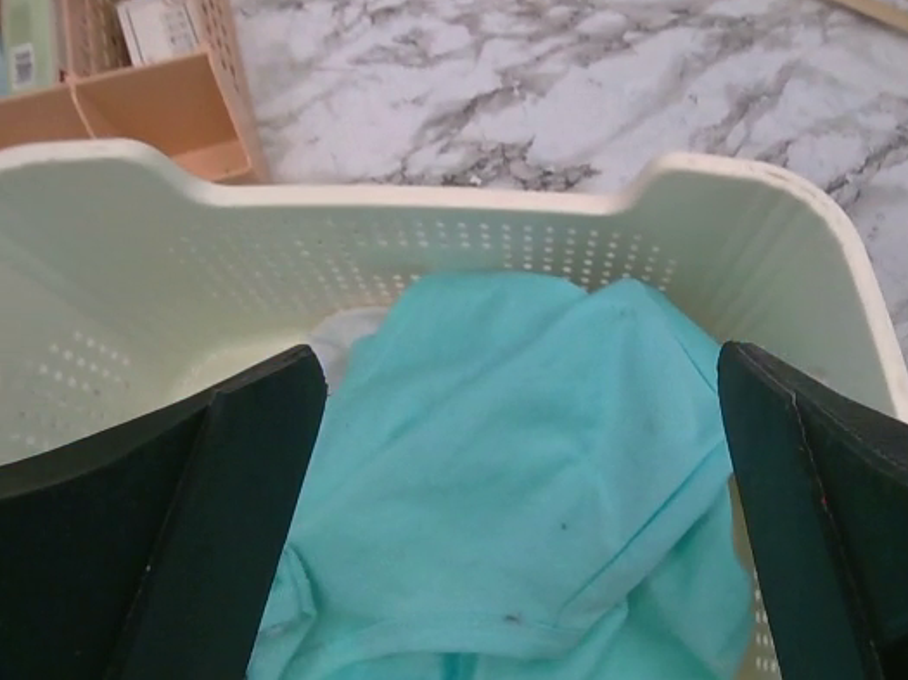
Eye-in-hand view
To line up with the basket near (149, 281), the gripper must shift left.
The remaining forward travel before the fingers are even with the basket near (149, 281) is 5 inches.
